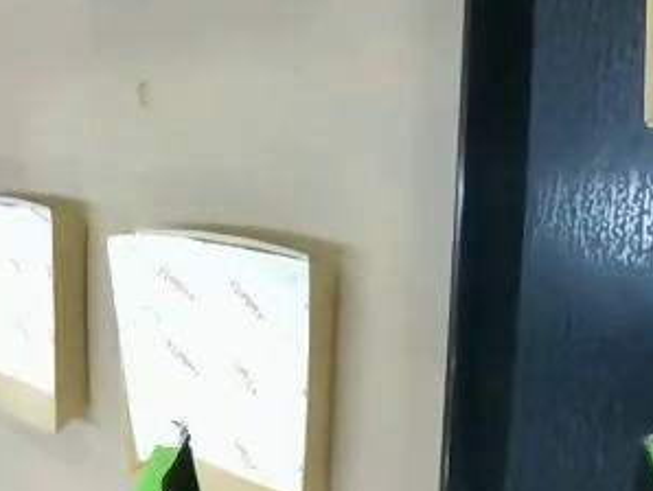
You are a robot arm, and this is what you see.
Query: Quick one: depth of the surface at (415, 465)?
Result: roughly 35.4 centimeters
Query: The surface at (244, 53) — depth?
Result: roughly 39.9 centimeters
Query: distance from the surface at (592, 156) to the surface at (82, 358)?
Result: roughly 34.8 centimeters
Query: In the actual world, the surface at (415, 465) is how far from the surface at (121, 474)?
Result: roughly 22.3 centimeters
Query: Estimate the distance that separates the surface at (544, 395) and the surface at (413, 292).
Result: roughly 7.5 centimeters
